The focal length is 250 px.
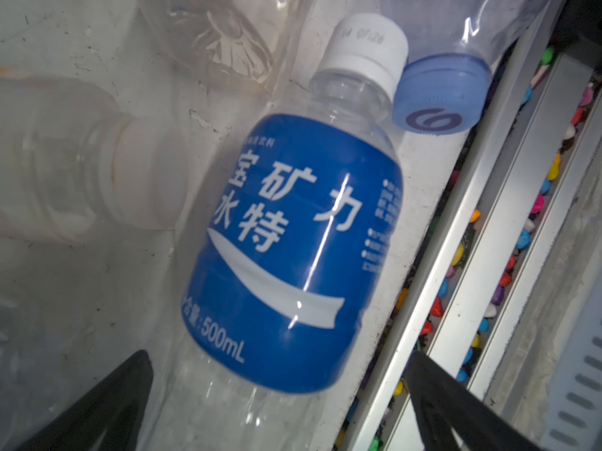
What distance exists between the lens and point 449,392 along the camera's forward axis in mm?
79

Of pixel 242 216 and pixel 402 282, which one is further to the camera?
pixel 402 282

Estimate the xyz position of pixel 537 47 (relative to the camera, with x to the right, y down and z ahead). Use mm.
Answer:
(129, -91, 148)

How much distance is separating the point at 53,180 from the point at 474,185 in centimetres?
19.0

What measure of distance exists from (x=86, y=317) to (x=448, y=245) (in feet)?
0.647

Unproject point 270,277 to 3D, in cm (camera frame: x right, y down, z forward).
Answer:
(-0.9, 1.3, 6.9)

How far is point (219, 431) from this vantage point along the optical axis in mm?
135

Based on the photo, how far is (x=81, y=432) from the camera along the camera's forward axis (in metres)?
0.058

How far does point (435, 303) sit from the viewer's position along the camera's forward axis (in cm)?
15.4

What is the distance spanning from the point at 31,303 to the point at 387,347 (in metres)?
0.191

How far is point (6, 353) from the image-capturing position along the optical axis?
0.119 m

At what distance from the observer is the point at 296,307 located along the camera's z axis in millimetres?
69

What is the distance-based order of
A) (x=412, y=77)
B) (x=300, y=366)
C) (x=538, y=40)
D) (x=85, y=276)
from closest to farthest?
(x=300, y=366)
(x=412, y=77)
(x=85, y=276)
(x=538, y=40)

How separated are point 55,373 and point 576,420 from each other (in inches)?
11.34

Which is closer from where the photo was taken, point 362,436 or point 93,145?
point 93,145

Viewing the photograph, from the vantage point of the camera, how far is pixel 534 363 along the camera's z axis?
0.154 m

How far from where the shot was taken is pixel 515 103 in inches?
5.85

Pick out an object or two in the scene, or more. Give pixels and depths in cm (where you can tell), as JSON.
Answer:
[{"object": "marble table", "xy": [25, 35], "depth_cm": 11.3}, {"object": "large crumpled bottle", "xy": [439, 98], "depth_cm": 9.5}, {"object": "clear bottle", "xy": [44, 156]}, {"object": "blue-labelled bottle", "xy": [294, 254], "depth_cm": 6.9}]
